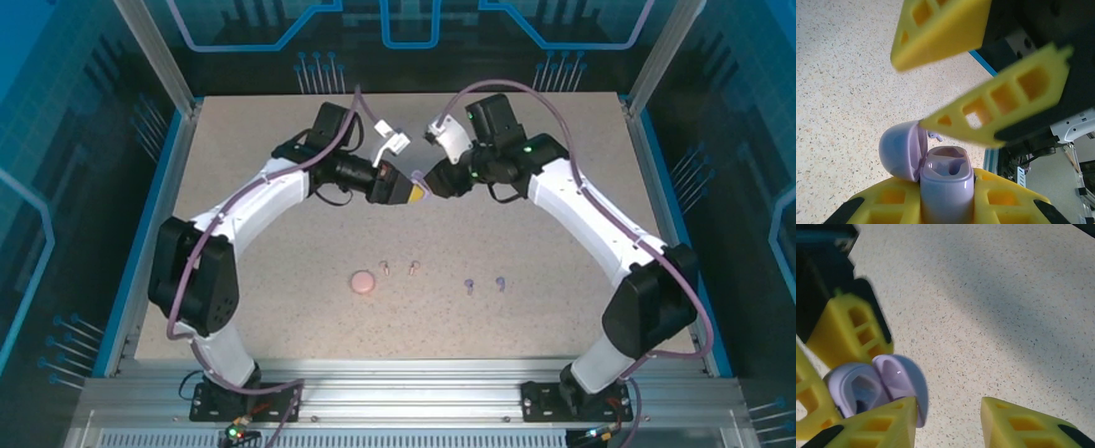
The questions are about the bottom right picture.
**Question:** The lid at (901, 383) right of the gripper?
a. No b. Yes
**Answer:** a. No

